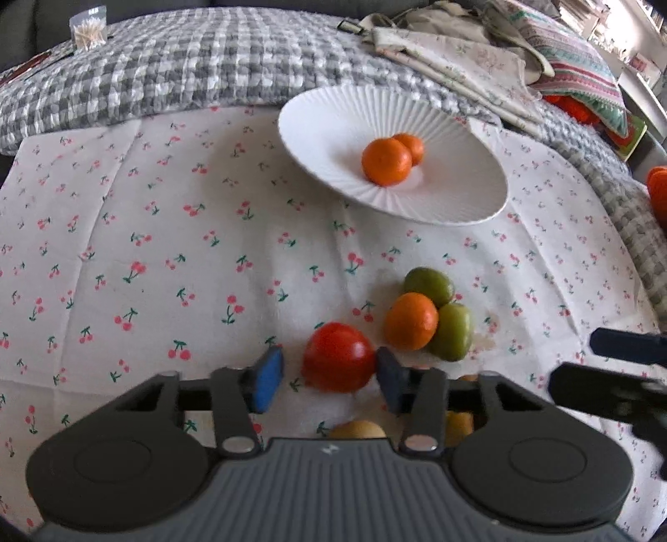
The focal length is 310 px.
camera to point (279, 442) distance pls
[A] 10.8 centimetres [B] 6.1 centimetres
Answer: B
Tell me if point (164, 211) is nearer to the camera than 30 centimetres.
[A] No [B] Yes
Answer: B
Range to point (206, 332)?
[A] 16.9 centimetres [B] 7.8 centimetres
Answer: A
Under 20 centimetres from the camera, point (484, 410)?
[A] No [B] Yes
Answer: B
